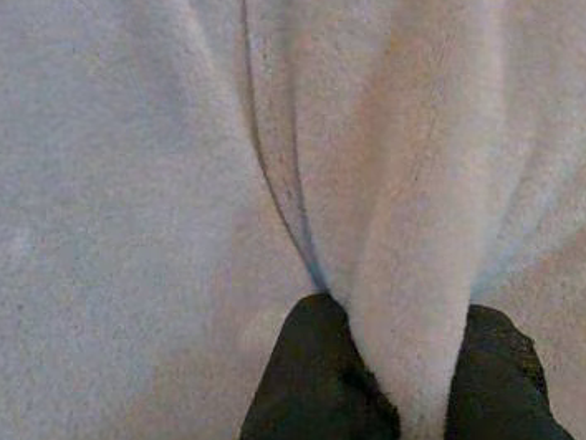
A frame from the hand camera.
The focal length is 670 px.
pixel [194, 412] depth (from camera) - 0.088 m
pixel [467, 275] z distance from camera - 0.079 m
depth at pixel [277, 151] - 0.093 m
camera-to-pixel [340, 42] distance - 0.093 m
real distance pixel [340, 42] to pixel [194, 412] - 0.054 m
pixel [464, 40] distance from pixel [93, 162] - 0.051 m
